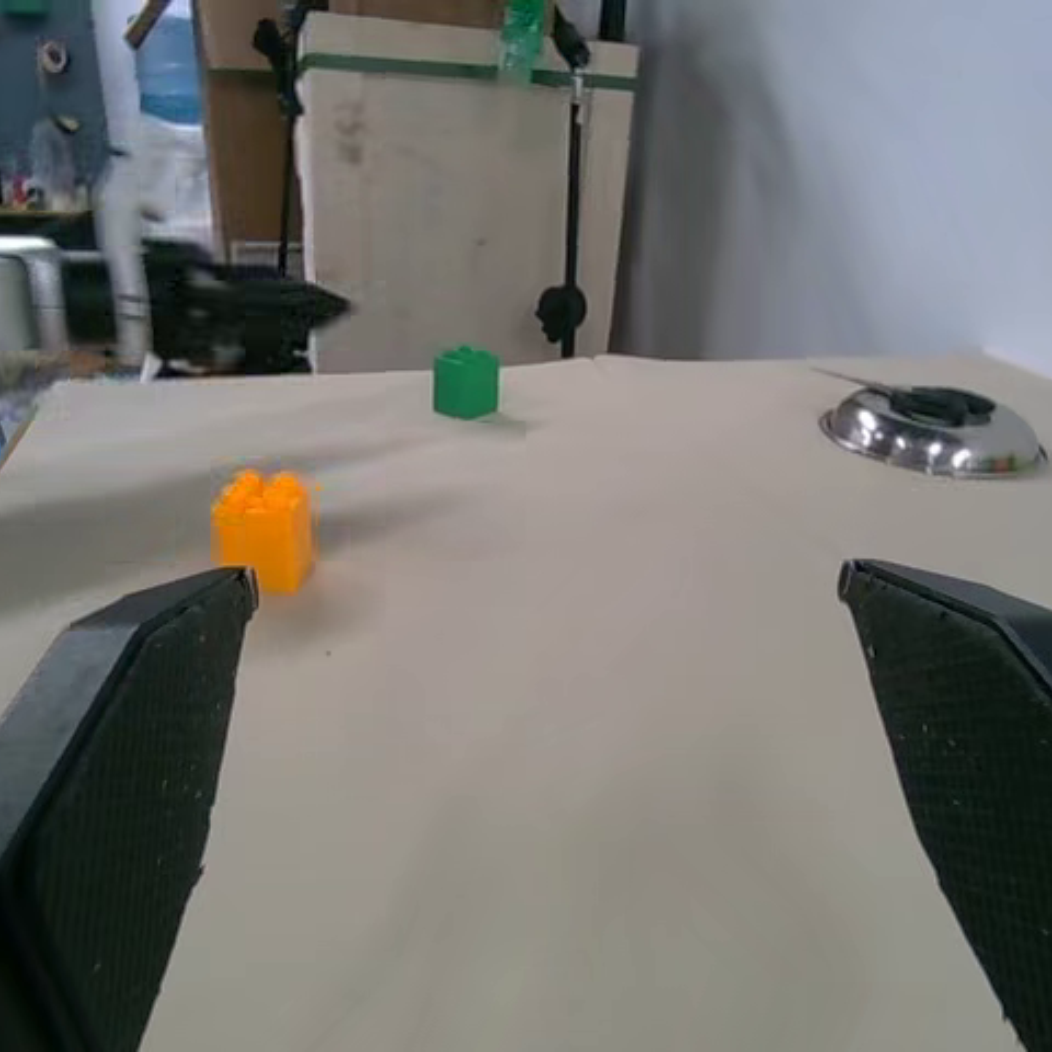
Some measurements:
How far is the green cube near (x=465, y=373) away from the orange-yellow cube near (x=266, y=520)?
About 0.267 metres
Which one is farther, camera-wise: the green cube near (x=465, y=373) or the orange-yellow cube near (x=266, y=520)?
The green cube
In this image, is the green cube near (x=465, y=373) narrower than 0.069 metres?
Yep
